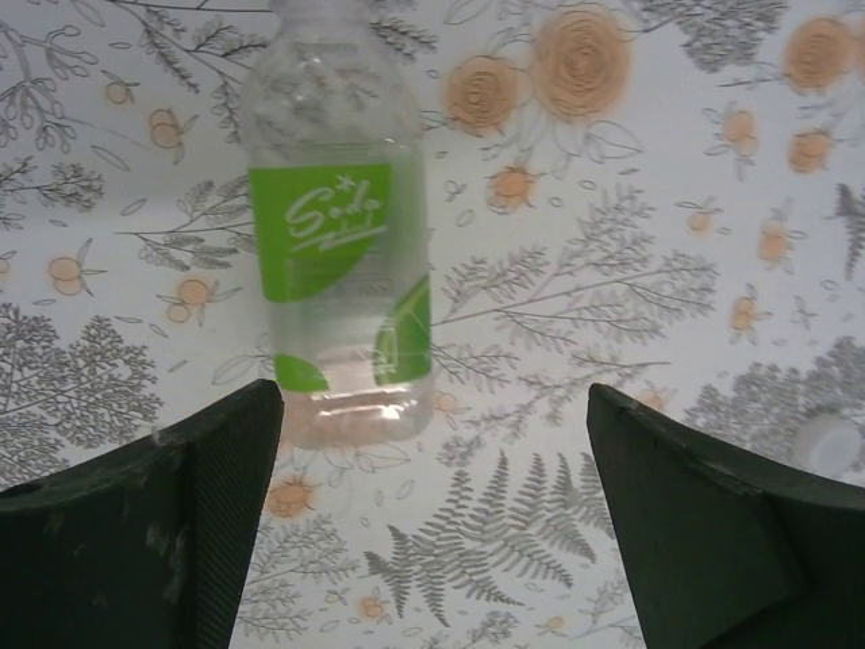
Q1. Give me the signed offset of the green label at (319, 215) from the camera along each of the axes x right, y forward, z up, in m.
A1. -0.032, 0.156, 0.032

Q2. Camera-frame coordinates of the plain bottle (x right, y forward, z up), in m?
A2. -0.031, 0.164, 0.009

